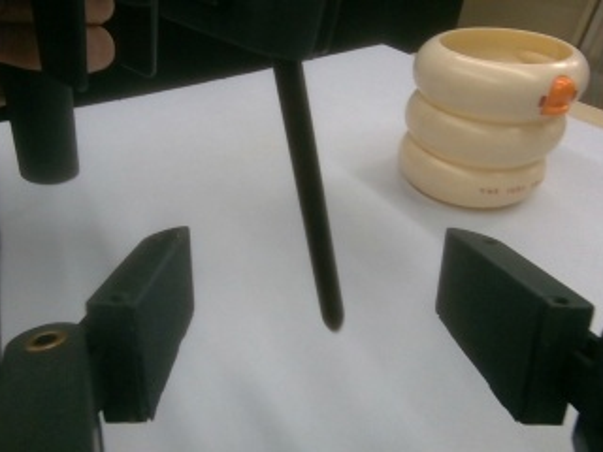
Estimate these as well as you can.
Prompt: depth of the spot at (x=592, y=36) relative to the spot at (x=481, y=283), how much more
(a) 422.6 cm
(b) 125.9 cm
(c) 230.7 cm
(d) 68.7 cm
Response: (b)

Prompt: depth of the spot at (x=441, y=347) relative to the thin black handle at (x=308, y=198), how much more
(a) 5.0 cm
(b) 9.4 cm
Response: (b)

Prompt: depth of the spot at (x=345, y=345) relative to the spot at (x=602, y=345), how much more
(a) 6.5 cm
(b) 13.4 cm
Response: (b)

Prompt: depth of the spot at (x=398, y=422) relative to the spot at (x=492, y=270), how much more
(a) 8.8 cm
(b) 2.9 cm
(c) 5.0 cm
(d) 15.4 cm
Response: (a)

